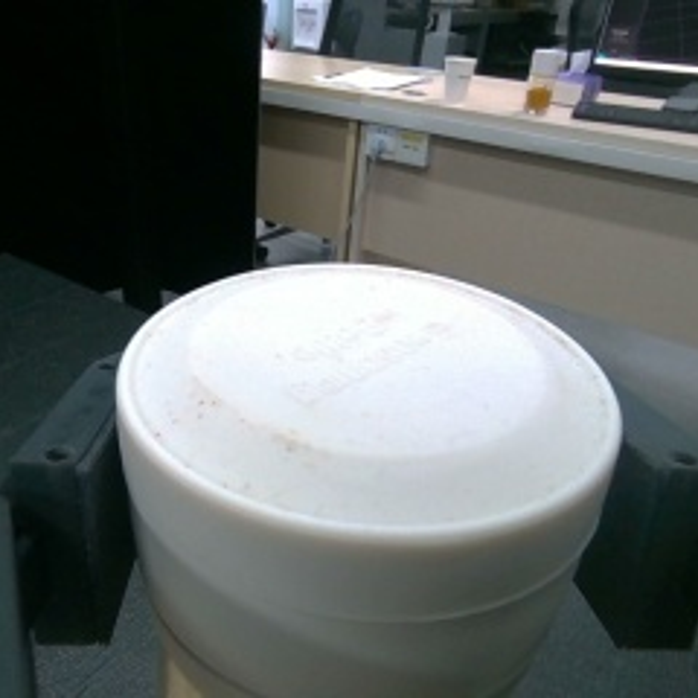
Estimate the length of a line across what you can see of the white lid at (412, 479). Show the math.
Actual size ≈ 5.2 cm
Opposite edges: (126, 479), (609, 479)
Apparent size = 609 − 126 = 483 px
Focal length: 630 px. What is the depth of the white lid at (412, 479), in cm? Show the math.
Depth = focal length × actual size ÷ apparent size = 630 × 5.2 ÷ 483 = 6.8 cm
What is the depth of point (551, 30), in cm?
336.2
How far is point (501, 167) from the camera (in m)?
1.64
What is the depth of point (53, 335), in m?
0.37
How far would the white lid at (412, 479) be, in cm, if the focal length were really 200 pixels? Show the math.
Depth = focal length × actual size ÷ apparent size = 200 × 5.2 ÷ 483 = 2.2 cm
